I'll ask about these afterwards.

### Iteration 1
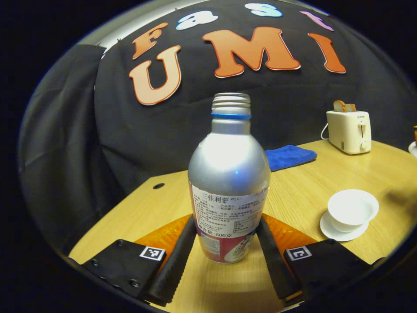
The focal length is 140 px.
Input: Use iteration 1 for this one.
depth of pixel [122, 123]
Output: It's 58.4 cm away.

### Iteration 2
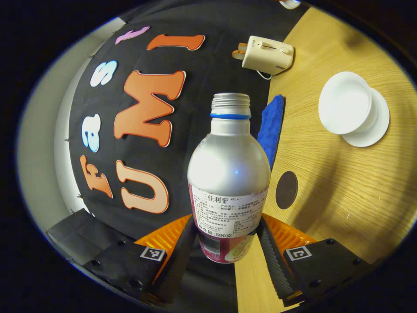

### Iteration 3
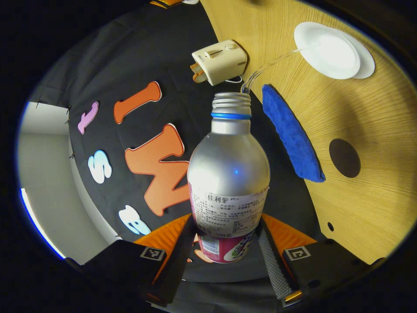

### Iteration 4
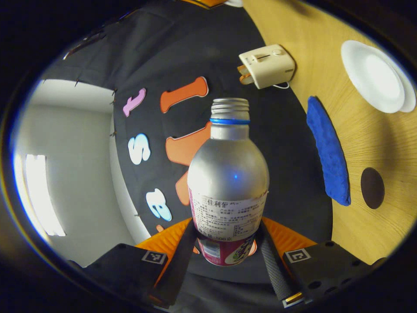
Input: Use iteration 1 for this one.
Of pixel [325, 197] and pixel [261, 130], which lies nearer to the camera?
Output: Pixel [325, 197] is the nearer one.
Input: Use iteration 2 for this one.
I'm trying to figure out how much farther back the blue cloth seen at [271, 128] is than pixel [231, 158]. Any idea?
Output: I'd say 29.4 cm.
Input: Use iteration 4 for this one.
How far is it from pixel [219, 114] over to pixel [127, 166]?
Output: Roughly 106.5 cm in a straight line.
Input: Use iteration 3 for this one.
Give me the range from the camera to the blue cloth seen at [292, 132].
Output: Somewhere near 33.2 cm.
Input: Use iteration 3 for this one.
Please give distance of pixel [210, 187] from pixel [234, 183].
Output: About 1.4 cm, straight-line.
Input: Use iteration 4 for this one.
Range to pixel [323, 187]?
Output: The depth is 37.2 cm.
